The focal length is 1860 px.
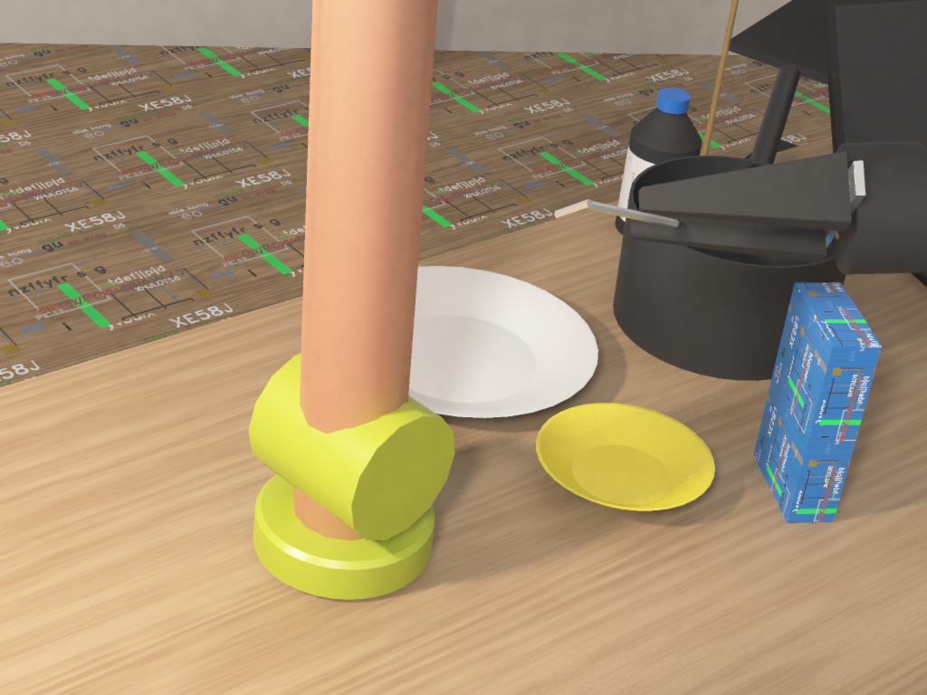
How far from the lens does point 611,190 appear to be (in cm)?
360.2

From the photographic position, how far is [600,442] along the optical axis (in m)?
1.486

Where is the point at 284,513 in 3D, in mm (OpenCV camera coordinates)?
(-127, 118, 1318)

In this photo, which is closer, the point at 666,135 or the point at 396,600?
the point at 396,600

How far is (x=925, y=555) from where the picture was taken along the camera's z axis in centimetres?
141.7

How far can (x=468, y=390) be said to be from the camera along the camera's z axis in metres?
1.530

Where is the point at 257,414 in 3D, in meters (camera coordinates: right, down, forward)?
(-0.143, 0.047, 1.290)

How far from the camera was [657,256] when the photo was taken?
5.148ft

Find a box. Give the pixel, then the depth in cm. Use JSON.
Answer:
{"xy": [816, 401], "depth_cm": 137.3}

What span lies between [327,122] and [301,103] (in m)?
2.683

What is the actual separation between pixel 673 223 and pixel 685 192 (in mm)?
57

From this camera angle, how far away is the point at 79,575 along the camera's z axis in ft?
4.237

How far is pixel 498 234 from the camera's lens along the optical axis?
3405 millimetres

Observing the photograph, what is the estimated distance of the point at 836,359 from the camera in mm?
1350

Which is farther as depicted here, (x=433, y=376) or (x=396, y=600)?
(x=433, y=376)

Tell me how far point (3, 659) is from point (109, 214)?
2171 mm

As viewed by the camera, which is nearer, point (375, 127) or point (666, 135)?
point (375, 127)

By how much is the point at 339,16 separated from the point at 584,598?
47.5 cm
